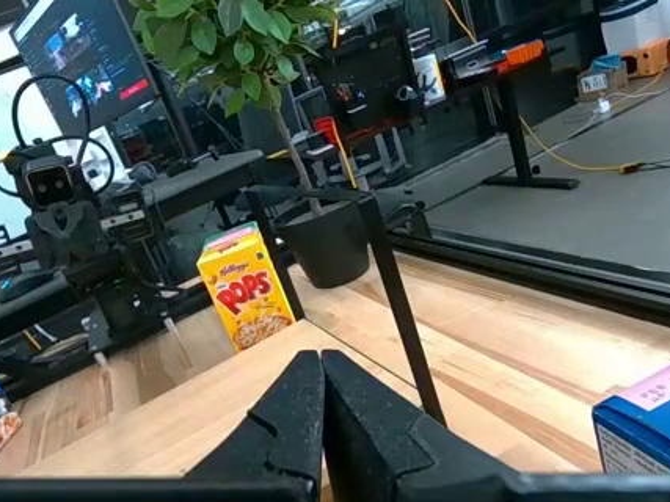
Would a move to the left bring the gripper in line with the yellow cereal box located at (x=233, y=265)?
yes

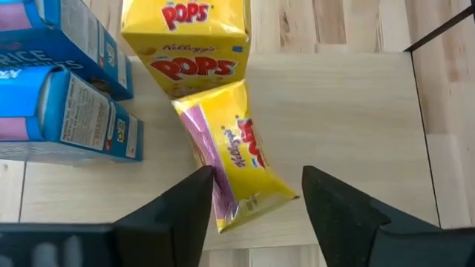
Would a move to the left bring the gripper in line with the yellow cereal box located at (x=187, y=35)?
yes

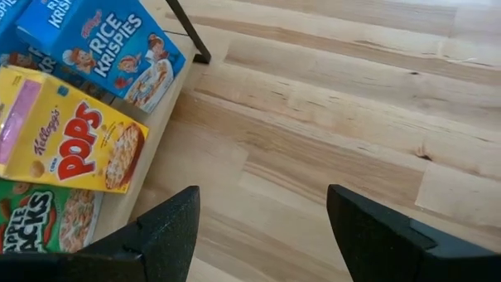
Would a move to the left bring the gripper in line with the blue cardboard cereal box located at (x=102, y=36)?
yes

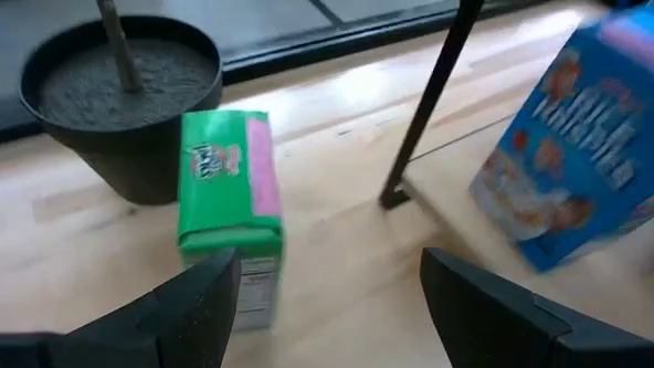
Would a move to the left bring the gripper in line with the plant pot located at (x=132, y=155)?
yes

